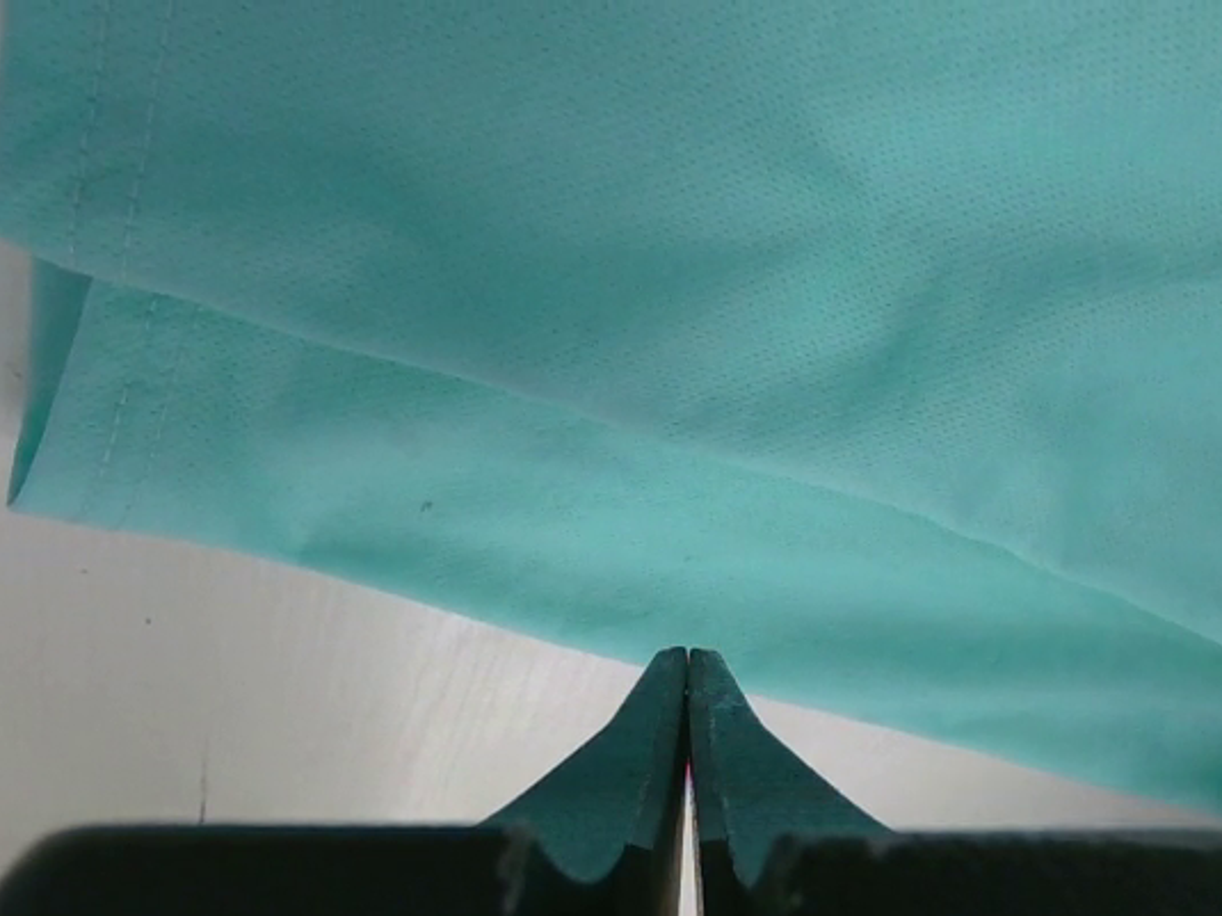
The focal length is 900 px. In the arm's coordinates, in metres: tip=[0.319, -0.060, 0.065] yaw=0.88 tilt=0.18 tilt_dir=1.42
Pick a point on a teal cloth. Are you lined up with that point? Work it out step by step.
Teal cloth: at (935, 359)
Spot straight below the gripper: (648, 470)
Gap right in the picture ≈ 0.054 m
Gap up in the picture ≈ 0.025 m
Picture right, in the arm's axes = (cos(yaw), sin(yaw)) = (cos(0.88), sin(0.88)) = (0.637, 0.771)
Picture up, in the arm's axes = (-sin(yaw), cos(yaw)) = (-0.771, 0.637)
Move = gap right × picture right + gap up × picture up = 0.054 × (0.637, 0.771) + 0.025 × (-0.771, 0.637) = (0.015, 0.058) m
New position = tip + move = (0.319, -0.060) + (0.015, 0.058) = (0.334, -0.002) m
Distance to move = √(0.015² + 0.058²) = 0.060 m
Lined up (within 0.02 m)? 0.060 ≥ 0.02, so no
